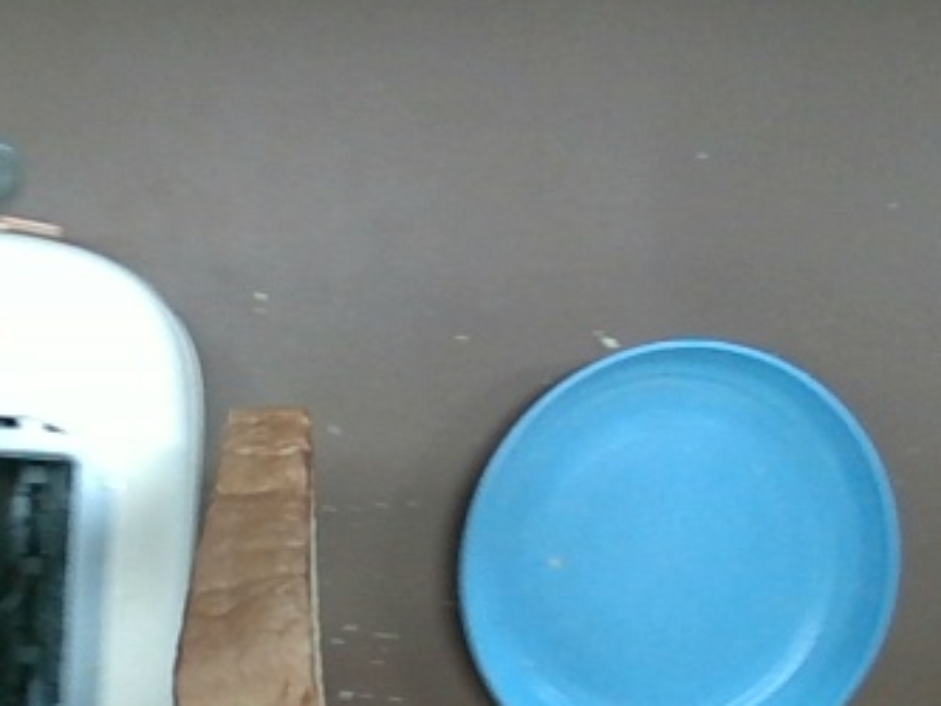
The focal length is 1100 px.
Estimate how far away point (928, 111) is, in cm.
49.6
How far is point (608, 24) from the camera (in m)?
0.473
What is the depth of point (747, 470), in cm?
49.2
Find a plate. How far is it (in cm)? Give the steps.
Position in the image: (682, 523)
Edge pixels: (461, 586), (897, 543)
Span in the image = sqrt((897 - 461)^2 + (586 - 543)^2) = 438 px
True span: about 19.7 cm
Depth = focal length * true span / span in the image = 1100 * 19.7 / 438 = 49.5 cm
